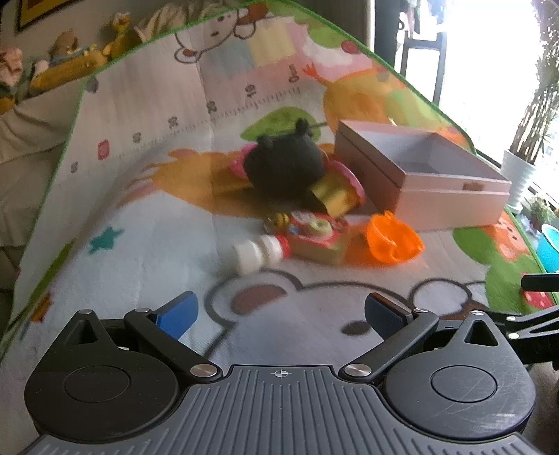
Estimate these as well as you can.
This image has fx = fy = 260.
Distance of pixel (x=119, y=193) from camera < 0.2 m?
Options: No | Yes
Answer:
No
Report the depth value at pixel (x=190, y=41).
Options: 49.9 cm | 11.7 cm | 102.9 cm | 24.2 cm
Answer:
49.9 cm
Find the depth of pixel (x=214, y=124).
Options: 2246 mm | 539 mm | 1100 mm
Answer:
539 mm
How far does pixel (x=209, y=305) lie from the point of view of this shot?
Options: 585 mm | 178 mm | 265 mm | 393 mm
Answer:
178 mm
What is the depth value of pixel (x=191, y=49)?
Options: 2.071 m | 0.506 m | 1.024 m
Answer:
0.506 m
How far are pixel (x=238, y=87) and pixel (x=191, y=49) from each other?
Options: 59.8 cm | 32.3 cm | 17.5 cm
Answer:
17.5 cm
